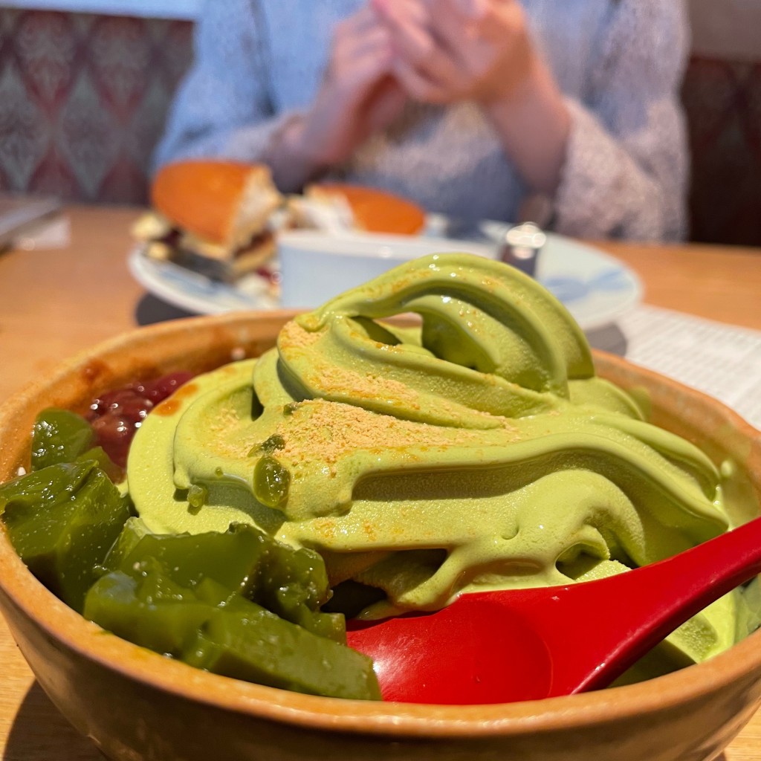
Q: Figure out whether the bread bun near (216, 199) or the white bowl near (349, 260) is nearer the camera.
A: the white bowl
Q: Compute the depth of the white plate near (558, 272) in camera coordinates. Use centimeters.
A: 58.1 cm
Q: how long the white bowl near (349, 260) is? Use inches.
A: 3.7 in
